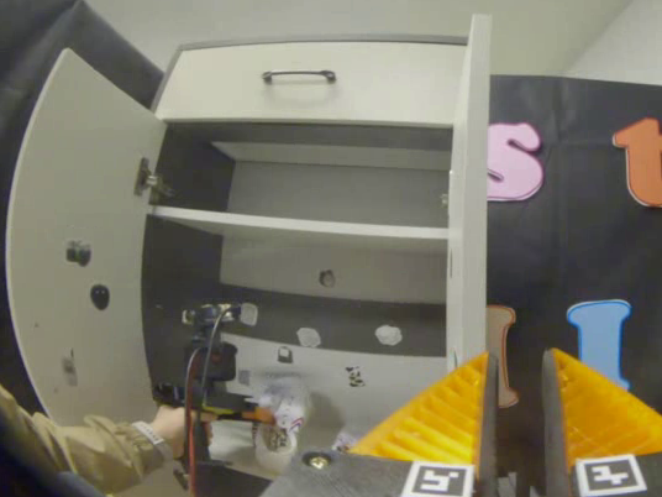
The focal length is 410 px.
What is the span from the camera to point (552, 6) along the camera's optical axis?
5.192ft

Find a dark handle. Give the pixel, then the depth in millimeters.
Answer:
(298,76), 550 millimeters

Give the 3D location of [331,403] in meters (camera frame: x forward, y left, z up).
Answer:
(0.742, 0.028, -0.341)

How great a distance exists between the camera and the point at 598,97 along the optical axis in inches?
31.38

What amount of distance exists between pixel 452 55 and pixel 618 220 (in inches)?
23.15

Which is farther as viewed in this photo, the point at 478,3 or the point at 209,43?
the point at 478,3

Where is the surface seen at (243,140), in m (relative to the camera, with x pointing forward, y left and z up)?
(0.647, 0.159, 0.192)

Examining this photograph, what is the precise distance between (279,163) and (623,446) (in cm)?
82.9

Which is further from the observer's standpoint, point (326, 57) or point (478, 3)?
point (478, 3)

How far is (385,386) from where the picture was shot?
0.718 meters

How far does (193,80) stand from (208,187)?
23.7 cm

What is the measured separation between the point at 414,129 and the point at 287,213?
0.387 m

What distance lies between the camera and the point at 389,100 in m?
0.506

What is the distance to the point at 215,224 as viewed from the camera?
605mm

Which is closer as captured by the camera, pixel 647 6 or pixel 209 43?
pixel 209 43

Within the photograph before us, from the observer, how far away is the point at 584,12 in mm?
1546

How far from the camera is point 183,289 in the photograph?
0.715 metres

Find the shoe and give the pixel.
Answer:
(277, 425)

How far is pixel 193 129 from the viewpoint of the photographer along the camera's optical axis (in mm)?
619
